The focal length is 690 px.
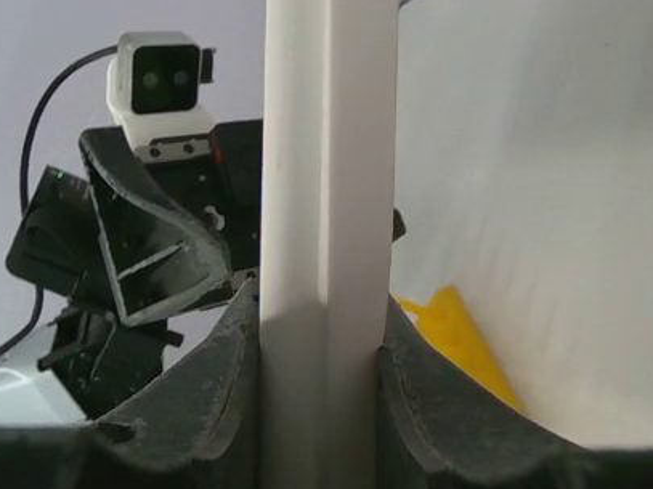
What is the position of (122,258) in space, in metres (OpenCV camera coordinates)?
(-0.097, 0.007, 0.330)

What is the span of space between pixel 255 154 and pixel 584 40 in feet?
1.111

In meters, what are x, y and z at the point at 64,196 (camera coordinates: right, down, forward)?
(-0.156, -0.029, 0.413)

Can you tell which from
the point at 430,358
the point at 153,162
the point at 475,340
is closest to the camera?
the point at 430,358

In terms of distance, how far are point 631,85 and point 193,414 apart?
1.671 feet

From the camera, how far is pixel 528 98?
0.621m

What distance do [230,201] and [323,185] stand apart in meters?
0.286

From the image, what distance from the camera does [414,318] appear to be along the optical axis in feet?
1.982

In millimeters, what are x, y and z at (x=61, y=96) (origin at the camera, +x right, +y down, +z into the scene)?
(-333, -186, 862)

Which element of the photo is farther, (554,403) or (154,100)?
(554,403)

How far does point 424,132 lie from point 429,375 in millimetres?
713

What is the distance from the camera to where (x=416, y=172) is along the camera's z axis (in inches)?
30.24

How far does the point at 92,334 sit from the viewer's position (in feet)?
1.482

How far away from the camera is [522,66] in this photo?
65.0 centimetres

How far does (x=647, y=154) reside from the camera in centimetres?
47.2

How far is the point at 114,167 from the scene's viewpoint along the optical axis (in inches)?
12.97

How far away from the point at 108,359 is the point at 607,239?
1.128 feet

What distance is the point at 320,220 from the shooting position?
106mm

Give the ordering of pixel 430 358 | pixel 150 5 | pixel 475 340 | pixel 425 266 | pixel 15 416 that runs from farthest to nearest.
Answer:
pixel 150 5 > pixel 425 266 > pixel 475 340 > pixel 15 416 > pixel 430 358

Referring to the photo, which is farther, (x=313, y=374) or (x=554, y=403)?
(x=554, y=403)

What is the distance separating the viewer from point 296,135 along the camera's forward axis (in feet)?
0.350

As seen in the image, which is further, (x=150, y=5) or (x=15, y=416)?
(x=150, y=5)
